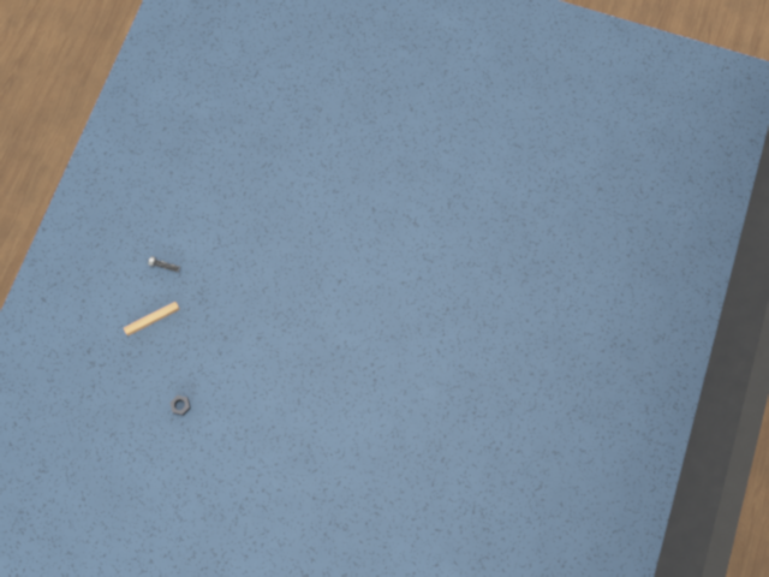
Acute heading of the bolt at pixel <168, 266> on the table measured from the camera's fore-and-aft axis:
72 deg
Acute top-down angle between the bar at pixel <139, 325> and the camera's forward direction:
63 deg
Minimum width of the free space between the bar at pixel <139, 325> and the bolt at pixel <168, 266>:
34 mm
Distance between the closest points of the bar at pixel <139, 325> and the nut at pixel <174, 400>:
90 mm
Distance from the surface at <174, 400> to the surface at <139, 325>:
97 mm
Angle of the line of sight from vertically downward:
16 deg
